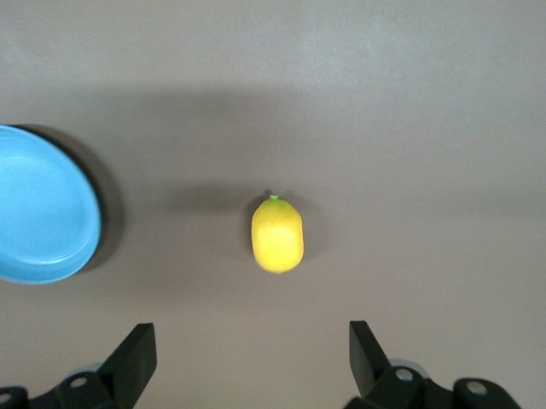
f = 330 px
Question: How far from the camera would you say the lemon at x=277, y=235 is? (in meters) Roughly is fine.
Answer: 0.35 meters

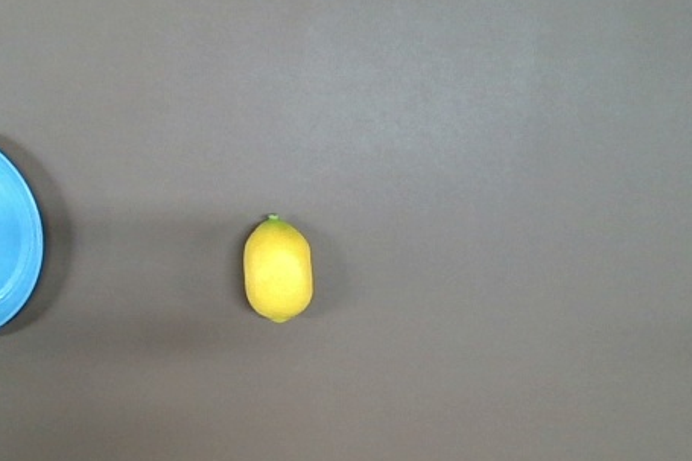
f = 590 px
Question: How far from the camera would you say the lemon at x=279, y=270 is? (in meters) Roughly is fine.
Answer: 0.48 meters

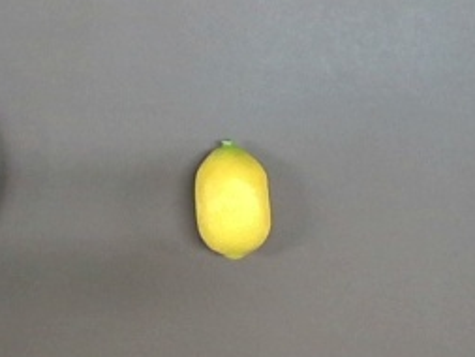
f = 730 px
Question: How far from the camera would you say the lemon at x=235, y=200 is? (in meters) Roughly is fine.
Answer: 0.54 meters

